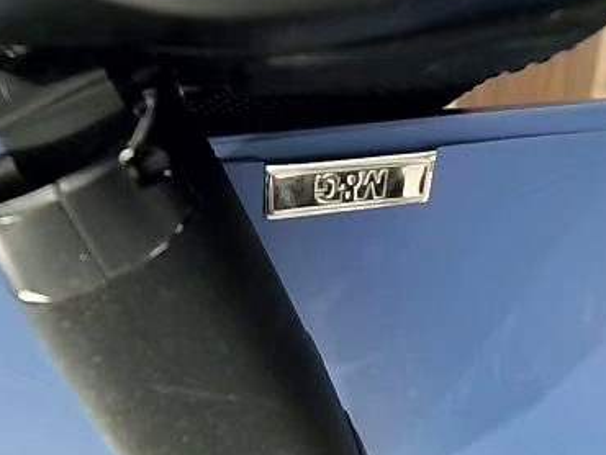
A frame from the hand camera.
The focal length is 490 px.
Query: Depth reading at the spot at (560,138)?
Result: The spot at (560,138) sits about 11.9cm away.
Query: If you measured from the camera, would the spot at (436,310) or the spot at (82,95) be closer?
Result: I'd say the spot at (82,95).
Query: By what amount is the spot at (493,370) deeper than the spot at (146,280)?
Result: That's about 7.2cm.
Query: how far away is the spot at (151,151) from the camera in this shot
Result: 6.0cm, roughly.
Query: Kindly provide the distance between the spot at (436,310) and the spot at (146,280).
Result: About 8.2cm.
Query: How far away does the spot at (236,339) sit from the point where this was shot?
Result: The spot at (236,339) sits about 6.9cm away.
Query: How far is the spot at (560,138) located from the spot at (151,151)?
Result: About 9.7cm, straight-line.
